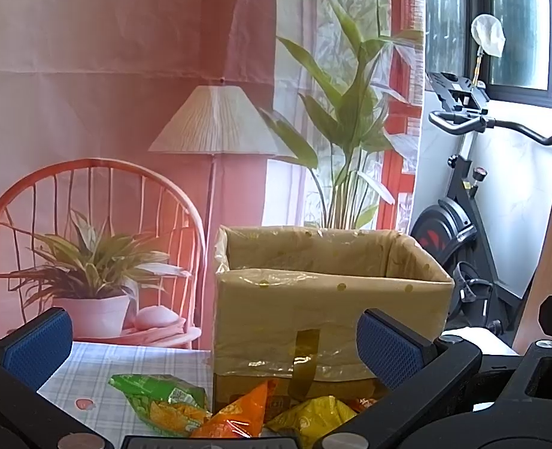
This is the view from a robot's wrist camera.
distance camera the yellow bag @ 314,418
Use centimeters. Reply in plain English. Depth: 47.4 cm.
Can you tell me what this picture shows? A robot gripper reaches toward a table holding an open cardboard box and colorful snack bags, with a backdrop printed with a chair, lamp and plants behind it and an exercise bike to the right.
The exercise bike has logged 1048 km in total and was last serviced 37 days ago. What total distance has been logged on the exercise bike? The exercise bike has logged 1048 km in total.
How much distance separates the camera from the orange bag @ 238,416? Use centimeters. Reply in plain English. I'd say 41.7 cm.
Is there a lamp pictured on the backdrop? Yes, there is.
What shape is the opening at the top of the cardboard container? Rectangular.
